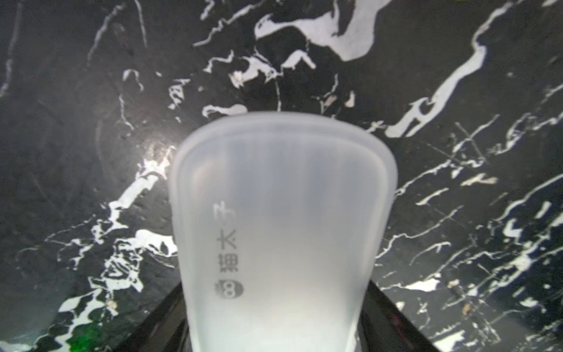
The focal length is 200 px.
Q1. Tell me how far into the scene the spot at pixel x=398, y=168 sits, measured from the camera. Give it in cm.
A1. Close to 10.2 cm.

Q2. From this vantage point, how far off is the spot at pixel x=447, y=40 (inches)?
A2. 3.3 in.

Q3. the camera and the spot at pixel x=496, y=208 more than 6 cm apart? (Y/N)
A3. Y.

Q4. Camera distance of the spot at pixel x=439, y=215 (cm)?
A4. Somewhere near 11.4 cm.

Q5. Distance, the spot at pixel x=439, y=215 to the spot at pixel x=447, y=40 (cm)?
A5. Estimated: 8.5 cm.

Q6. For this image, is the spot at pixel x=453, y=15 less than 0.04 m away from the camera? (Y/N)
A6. N.

